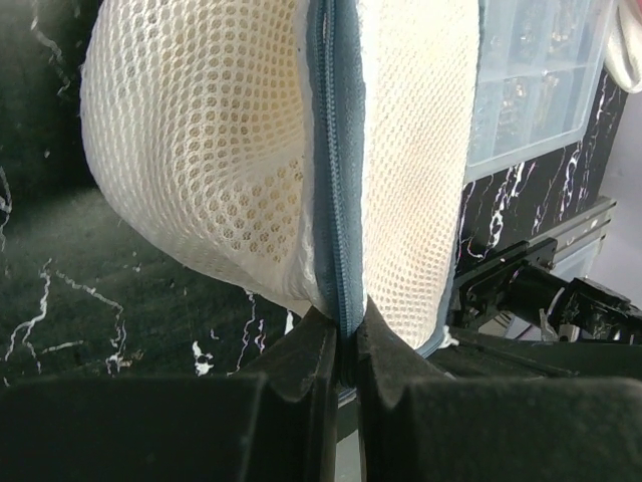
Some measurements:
(1) Pixel (303, 322) — depth?
(A) 17.9 centimeters (B) 10.9 centimeters
Solution: (B)
(2) Tell me the distance from the viewpoint to pixel (27, 55).
(A) 16.6 centimeters (B) 24.9 centimeters
Solution: (A)
(3) Which is the more faraway one, pixel (154, 190) or pixel (165, 281)?
(A) pixel (165, 281) (B) pixel (154, 190)
Solution: (A)
(4) Is the distance from the camera to pixel (458, 264) greater than the distance to pixel (487, 50)?
(A) Yes (B) No
Solution: (A)
(5) What distance separates pixel (487, 50) from pixel (154, 190)?
(A) 22.1 centimeters (B) 93.9 centimeters (C) 35.8 centimeters (D) 58.0 centimeters
Solution: (A)
(6) If I'm looking through this camera, how far away is pixel (581, 89)?
(A) 117.8 centimeters (B) 35.3 centimeters (C) 78.8 centimeters (D) 52.7 centimeters
Solution: (B)
